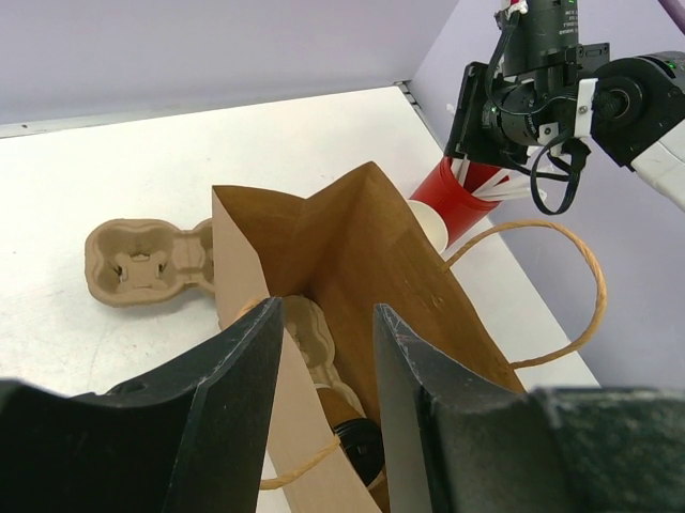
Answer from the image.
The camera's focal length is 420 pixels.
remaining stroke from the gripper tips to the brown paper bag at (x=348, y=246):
0.18 meters
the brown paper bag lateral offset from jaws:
0.01 meters to the right
